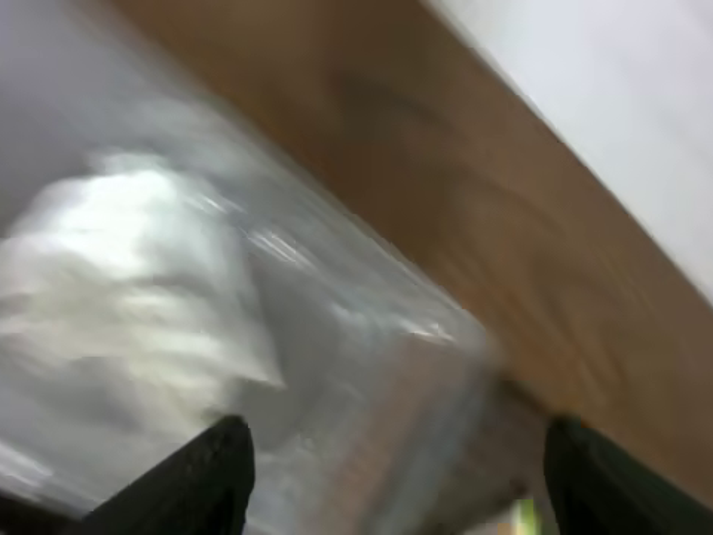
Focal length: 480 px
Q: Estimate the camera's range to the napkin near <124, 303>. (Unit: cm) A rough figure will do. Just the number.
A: 26
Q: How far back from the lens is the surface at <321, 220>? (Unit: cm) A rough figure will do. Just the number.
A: 31
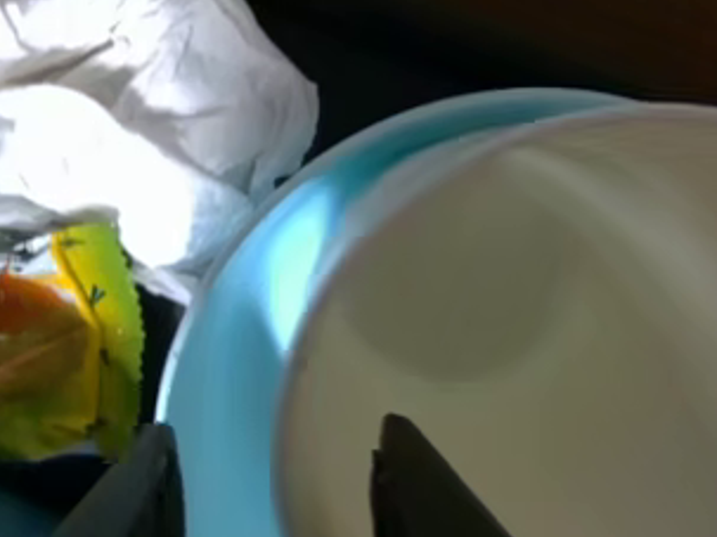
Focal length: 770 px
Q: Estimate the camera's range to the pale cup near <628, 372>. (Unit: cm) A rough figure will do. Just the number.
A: 13
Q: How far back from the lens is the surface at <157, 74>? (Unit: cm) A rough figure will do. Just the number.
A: 13
